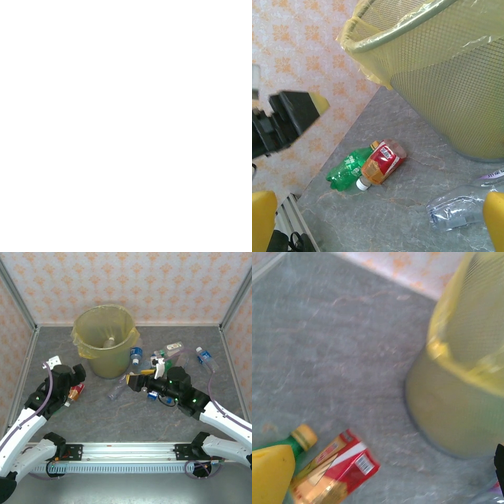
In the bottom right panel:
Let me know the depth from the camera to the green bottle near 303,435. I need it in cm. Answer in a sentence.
The camera is separated from the green bottle near 303,435 by 25 cm.
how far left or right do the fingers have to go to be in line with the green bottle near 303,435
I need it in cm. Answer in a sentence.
To be in line with the green bottle near 303,435, the fingertips should slide 11 cm to the left.
